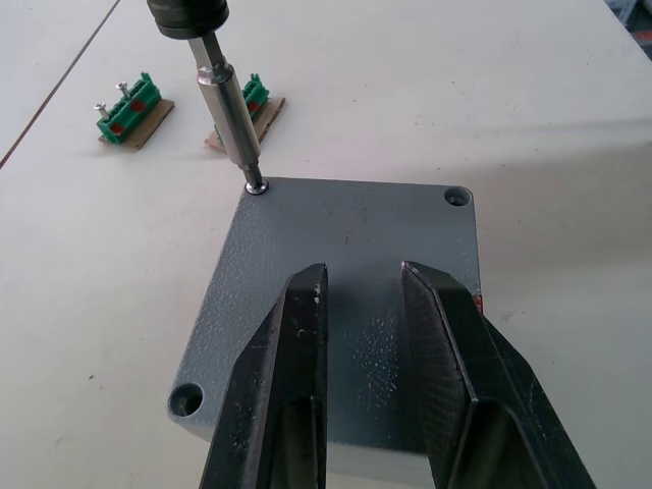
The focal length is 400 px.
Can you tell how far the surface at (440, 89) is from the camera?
The camera sees the surface at (440, 89) at a depth of 25.6 cm.

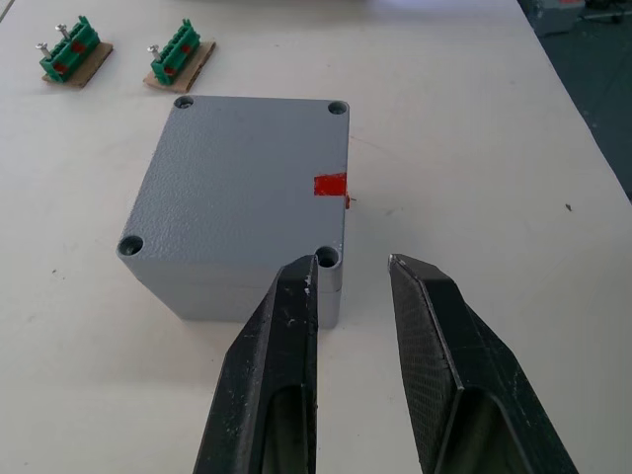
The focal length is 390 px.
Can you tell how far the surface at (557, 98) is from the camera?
The camera sees the surface at (557, 98) at a depth of 24.9 cm.

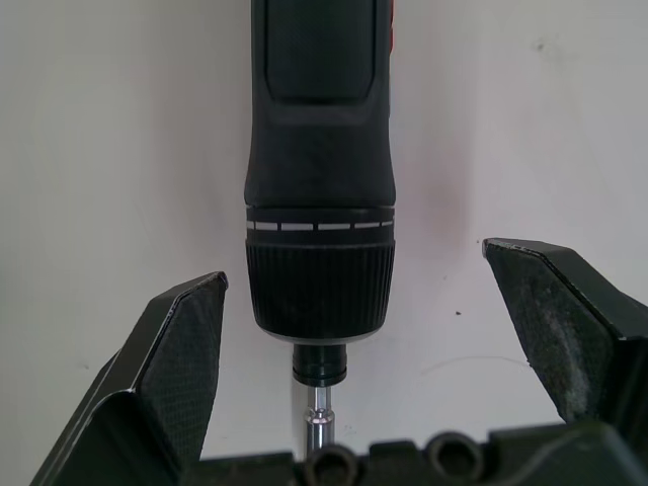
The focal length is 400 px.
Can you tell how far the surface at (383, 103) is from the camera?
The camera sees the surface at (383, 103) at a depth of 9.4 cm.

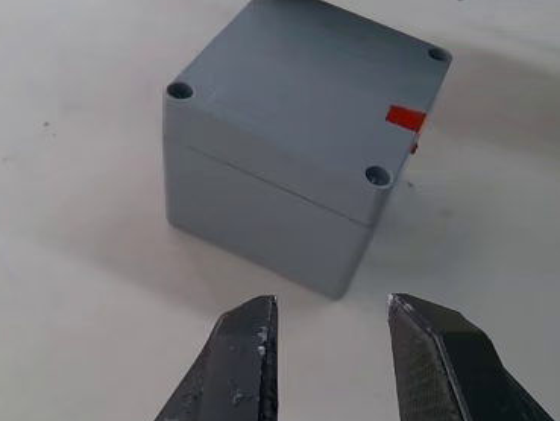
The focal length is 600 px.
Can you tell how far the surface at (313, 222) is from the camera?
The camera sees the surface at (313, 222) at a depth of 18.8 cm.

